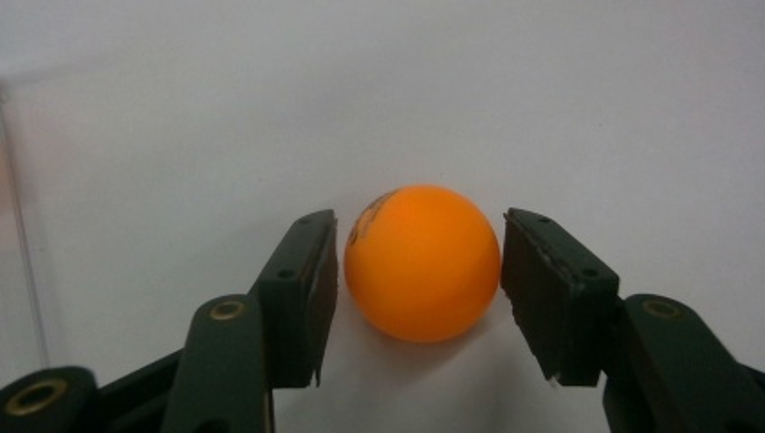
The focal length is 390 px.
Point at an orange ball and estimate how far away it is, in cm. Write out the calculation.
Position in the image: (424, 262)
Edge pixels: (423, 184), (423, 341)
Span in the image = 341 − 184 = 157 px
Physical span ≈ 3.3 cm
Distance from the camera = focal length × physical span / span in the image = 390 × 3.3 / 157 = 8.2 cm
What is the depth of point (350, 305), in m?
0.117
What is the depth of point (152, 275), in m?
0.117
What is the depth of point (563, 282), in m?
0.067
